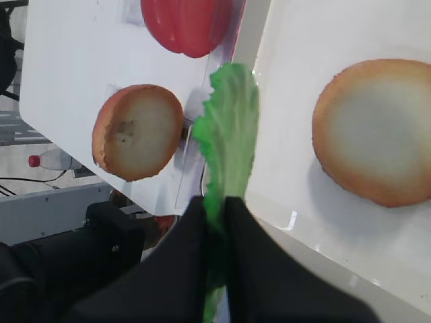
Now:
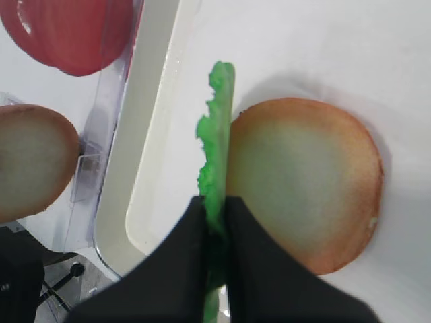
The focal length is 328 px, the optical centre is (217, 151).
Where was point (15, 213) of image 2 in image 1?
[138, 173]
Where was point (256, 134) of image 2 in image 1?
[350, 91]
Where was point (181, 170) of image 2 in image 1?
[275, 134]
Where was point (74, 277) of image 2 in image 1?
hidden
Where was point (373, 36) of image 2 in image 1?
out of view
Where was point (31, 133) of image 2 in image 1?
[153, 107]
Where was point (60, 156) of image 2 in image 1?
[170, 129]
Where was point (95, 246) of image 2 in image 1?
hidden
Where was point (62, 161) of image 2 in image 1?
[171, 133]
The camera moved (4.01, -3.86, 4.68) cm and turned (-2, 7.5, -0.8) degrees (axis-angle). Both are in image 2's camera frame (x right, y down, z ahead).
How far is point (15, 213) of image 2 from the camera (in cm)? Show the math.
In image 1: (138, 173)
Lens distortion: small
With the camera's turn undone = (138, 173) rotated by (2, -7.5, 0.8) degrees = (91, 161)
Shift in x = 91 − 15 = 76 px
Pixels from centre = 91 − 217 = -126 px
Depth = (focal length × move right − pixels from centre × move ahead) / shift = (328 × 4.01 − (-126) × 4.68) / 76 = (1315.28 − (-589.68)) / 76 = 1904.96 / 76 = 25.1 cm
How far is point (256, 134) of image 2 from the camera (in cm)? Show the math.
In image 1: (350, 91)
Lens distortion: small
With the camera's turn undone = (350, 91) rotated by (2, -7.5, 0.8) degrees = (304, 83)
Shift in y = 83 − 134 = -51 px
Pixels from centre = 83 − 151 = -68 px
Depth = (focal length × move down − pixels from centre × move ahead) / shift = (328 × (-3.86) − (-68) × 4.68) / (-51) = (-1266.08 − (-318.24)) / (-51) = -947.84 / (-51) = 18.6 cm
